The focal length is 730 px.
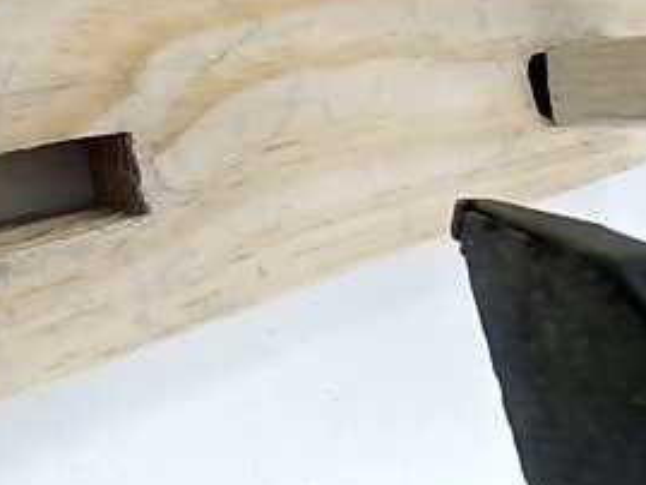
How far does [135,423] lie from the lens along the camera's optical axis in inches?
4.81

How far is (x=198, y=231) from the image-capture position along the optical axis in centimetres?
12.7

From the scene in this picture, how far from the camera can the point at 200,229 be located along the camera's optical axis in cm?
12.8

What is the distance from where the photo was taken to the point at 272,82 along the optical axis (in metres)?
0.137

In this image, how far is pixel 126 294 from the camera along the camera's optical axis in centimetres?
11.9

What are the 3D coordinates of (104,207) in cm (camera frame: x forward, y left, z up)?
(12.2, 3.8, 0.6)

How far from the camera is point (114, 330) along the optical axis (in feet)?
0.387

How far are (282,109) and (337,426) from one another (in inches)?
2.50

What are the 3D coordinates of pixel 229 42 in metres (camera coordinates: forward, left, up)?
(0.131, 0.017, 0.037)

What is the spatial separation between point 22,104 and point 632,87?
13.5cm

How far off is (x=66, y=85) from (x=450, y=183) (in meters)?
0.090

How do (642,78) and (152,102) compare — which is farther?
(642,78)

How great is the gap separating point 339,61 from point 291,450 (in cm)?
7.7

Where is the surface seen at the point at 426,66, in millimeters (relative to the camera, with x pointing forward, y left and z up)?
(164, -22, 39)

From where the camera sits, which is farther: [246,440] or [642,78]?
[642,78]

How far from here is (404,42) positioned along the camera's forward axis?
16.0 cm

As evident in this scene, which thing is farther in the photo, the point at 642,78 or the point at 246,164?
the point at 642,78

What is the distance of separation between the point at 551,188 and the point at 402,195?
0.049 meters

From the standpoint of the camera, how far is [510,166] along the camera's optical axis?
180 millimetres

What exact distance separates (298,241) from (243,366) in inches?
1.01

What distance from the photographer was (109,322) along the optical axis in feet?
0.384
